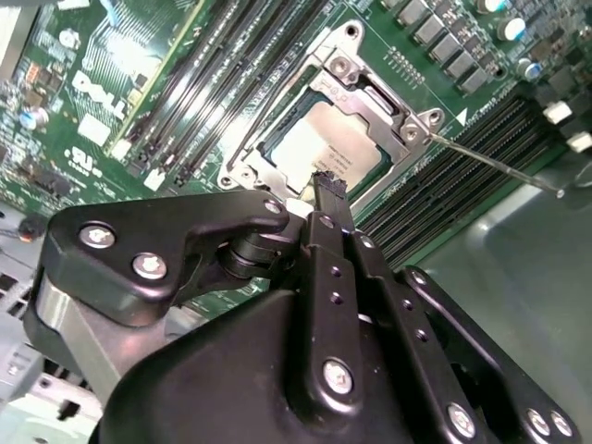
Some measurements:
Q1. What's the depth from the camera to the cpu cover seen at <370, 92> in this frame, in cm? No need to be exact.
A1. Looks like 16 cm.

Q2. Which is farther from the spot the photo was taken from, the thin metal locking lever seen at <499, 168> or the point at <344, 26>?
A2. That would be the point at <344, 26>.

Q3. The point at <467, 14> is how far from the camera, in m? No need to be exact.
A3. The camera is 0.15 m from the point at <467, 14>.

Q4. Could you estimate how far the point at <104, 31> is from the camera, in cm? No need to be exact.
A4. It's roughly 16 cm from the lens.

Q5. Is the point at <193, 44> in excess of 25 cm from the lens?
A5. no

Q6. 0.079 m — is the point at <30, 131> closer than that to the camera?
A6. no

